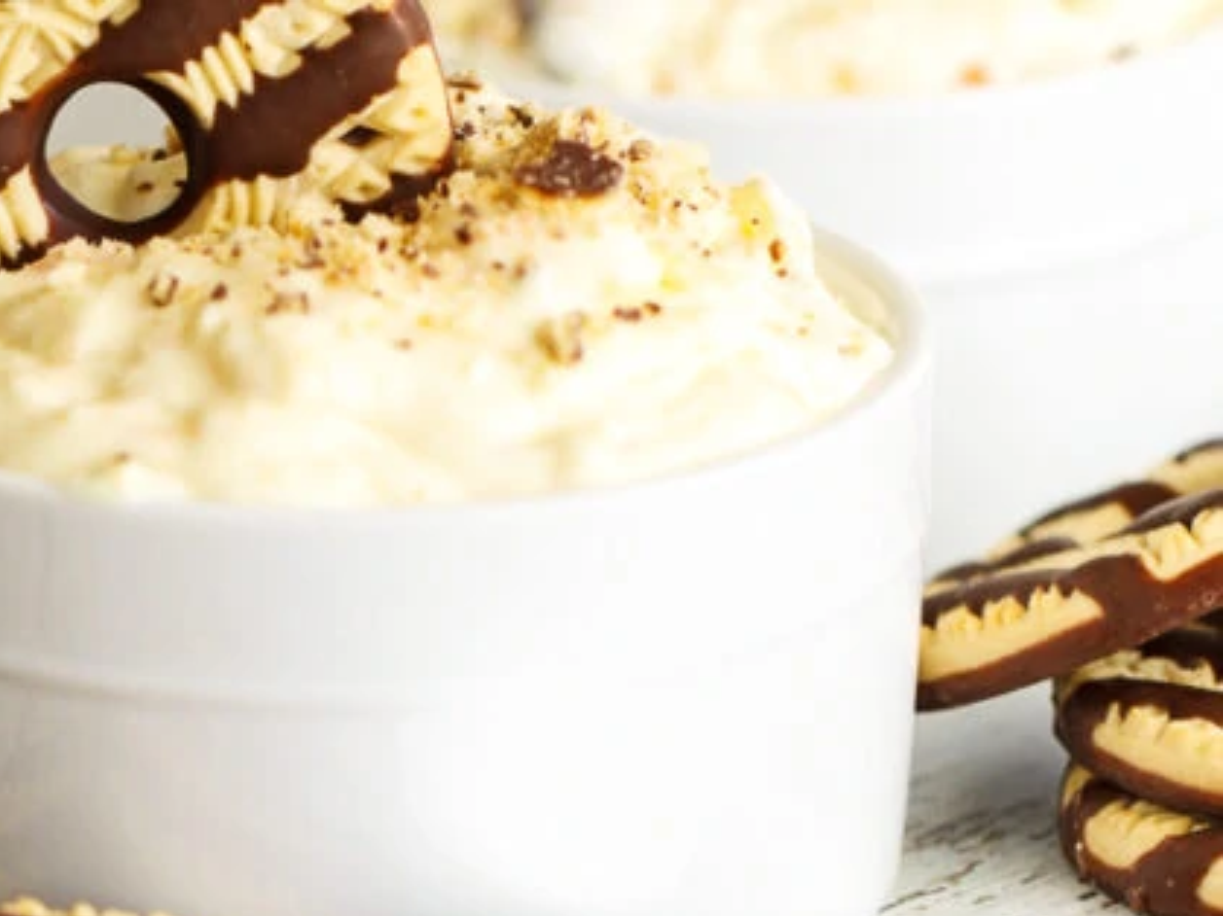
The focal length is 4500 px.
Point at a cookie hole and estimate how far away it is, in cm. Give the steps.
Pixel: (118, 153)
Edges: (65, 103), (167, 205)
Size in pixels = sqrt((167 - 65)^2 + (205 - 103)^2) = 144 px
Physical size ≈ 1.3 cm
Depth = focal length * physical size / size in pixels = 4500 * 1.3 / 144 = 40.6 cm
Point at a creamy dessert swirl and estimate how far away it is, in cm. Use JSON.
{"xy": [383, 331], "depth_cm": 35.1}
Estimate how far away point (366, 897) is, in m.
0.349
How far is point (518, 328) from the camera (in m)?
0.353
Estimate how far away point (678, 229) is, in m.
0.367
